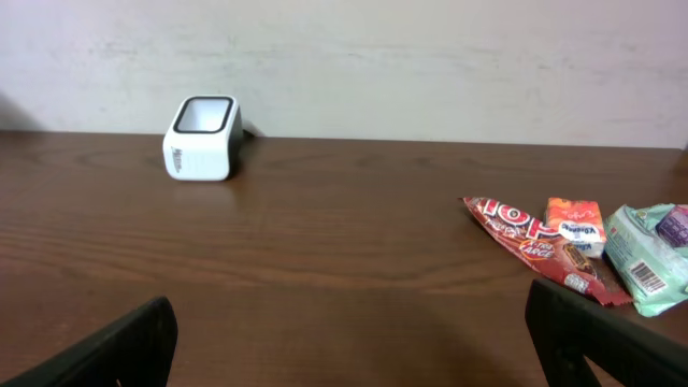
[request] How far does point x=142, y=183 lie from the point of view of this shot, in millimetres? Answer in JSON.
[reply] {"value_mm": 480}
[request] Tell me whether point x=134, y=73 is closer to the camera than point x=103, y=220. Answer in JSON.
[reply] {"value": false}
[request] How far does point x=103, y=220 sit from point x=134, y=73, in millimetres? Answer in JSON.
[reply] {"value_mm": 276}
[request] Point x=399, y=47 or point x=403, y=230, which one's closer? Answer in JSON.
[reply] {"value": "point x=403, y=230"}
